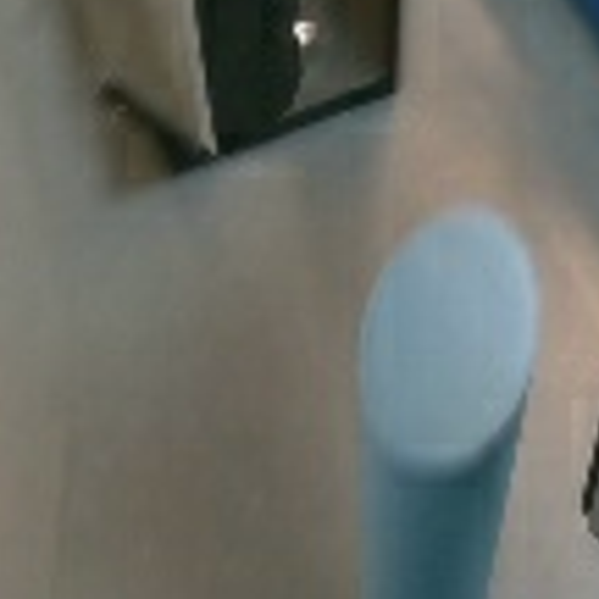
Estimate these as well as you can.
| the surface at x=285, y=158 observed depth | 31 cm |
| closest between the surface at x=335, y=357 and the surface at x=252, y=590 | the surface at x=252, y=590 |
| distance from the surface at x=479, y=285 to the surface at x=252, y=590 | 11 cm |
| depth to the surface at x=479, y=285 | 15 cm |
| range to the surface at x=585, y=30 | 34 cm |
